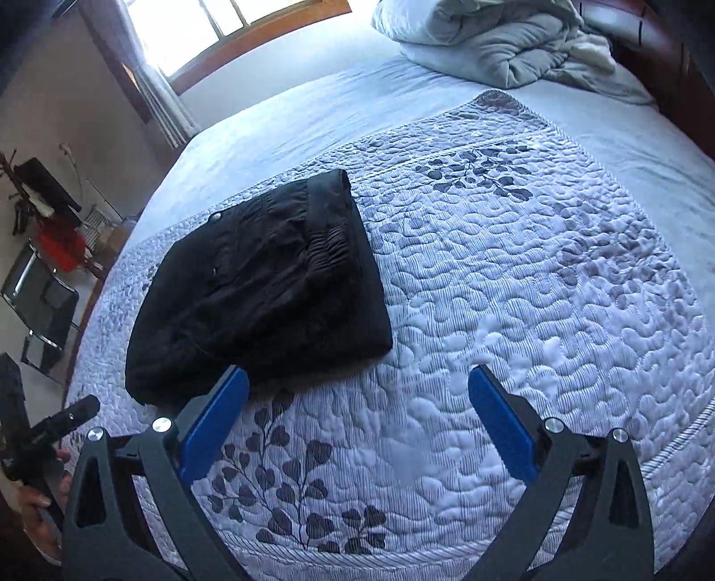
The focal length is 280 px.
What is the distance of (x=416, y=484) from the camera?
0.545 feet

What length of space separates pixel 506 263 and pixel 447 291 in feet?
0.214

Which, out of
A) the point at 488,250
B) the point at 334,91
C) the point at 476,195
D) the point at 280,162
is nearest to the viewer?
the point at 488,250

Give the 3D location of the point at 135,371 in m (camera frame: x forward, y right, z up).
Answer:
(0.237, -0.264, -0.091)

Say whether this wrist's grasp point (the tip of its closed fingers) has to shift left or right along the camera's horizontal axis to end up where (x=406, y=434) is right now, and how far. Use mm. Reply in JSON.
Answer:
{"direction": "right", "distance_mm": 35}

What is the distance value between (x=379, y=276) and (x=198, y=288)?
0.193 metres

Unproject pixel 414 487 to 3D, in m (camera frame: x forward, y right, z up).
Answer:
(0.165, 0.042, -0.144)

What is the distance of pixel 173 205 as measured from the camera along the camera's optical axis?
70.4cm

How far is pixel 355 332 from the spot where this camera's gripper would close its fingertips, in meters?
0.098

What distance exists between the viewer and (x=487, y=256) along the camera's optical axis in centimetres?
24.5

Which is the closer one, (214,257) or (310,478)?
(310,478)

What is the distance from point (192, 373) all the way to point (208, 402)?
186mm

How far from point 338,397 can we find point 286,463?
0.078 m

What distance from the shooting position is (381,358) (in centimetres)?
22.6

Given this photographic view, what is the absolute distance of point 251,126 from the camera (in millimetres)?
868

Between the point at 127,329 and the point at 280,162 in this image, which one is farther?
the point at 280,162

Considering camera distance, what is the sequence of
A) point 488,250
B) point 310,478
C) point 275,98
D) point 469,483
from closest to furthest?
point 469,483 → point 310,478 → point 488,250 → point 275,98

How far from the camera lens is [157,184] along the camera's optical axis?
1.965 metres

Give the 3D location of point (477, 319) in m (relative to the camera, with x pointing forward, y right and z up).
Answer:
(0.214, 0.099, -0.021)

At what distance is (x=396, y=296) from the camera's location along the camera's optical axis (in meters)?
0.255

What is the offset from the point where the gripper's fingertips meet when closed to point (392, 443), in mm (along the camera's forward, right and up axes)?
(58, 24, -77)

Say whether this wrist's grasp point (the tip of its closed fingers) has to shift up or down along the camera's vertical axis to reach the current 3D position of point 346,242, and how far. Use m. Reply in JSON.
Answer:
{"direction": "up", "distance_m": 0.080}

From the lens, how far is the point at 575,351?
168mm

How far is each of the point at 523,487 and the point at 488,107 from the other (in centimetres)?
59.6

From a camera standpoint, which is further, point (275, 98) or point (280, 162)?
point (275, 98)

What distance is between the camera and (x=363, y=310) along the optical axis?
23.3 cm

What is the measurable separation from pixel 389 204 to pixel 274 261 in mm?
178
